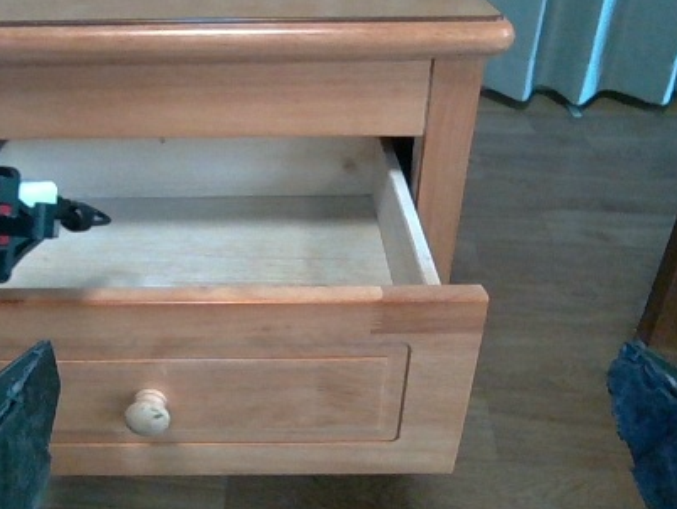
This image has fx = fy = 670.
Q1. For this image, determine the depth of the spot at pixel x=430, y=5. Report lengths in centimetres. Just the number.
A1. 48.5

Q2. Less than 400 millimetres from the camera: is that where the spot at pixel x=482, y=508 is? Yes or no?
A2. no

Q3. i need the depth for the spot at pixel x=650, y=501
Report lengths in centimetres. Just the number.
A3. 9.8

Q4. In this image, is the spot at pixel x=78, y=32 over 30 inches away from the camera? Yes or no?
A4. no

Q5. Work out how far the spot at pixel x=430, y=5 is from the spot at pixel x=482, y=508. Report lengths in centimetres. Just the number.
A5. 51.2

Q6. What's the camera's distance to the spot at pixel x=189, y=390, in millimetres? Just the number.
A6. 384

